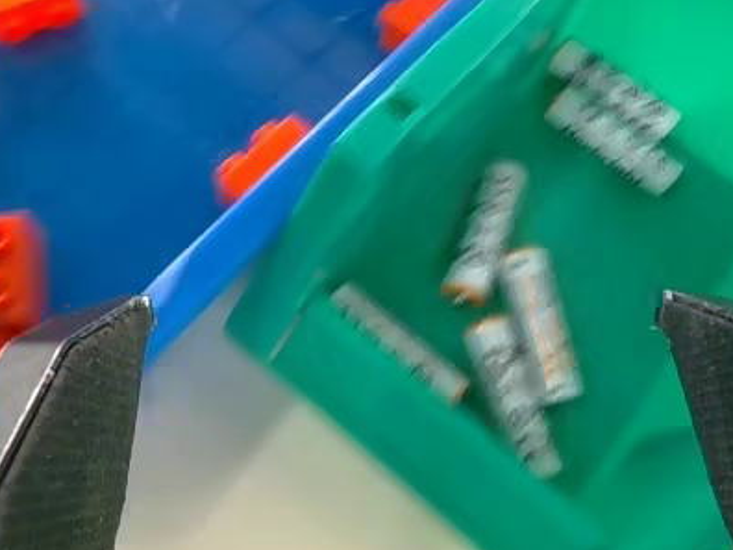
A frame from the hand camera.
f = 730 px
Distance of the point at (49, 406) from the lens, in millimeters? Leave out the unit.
65
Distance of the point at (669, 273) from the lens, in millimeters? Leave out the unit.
241
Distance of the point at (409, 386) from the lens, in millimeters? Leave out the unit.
175
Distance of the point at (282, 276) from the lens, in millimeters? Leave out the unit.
173
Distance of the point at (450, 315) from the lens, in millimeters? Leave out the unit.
225
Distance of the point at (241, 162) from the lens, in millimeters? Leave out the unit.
214
